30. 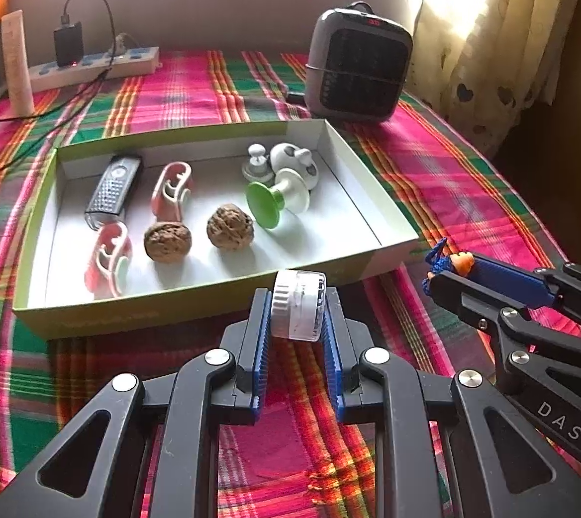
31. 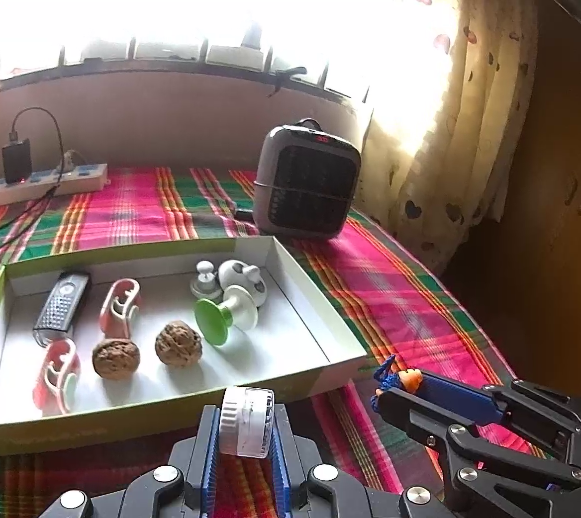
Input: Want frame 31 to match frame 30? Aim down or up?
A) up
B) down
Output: B
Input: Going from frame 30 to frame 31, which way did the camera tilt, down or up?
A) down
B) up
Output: B
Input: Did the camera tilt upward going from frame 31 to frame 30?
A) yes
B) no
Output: B
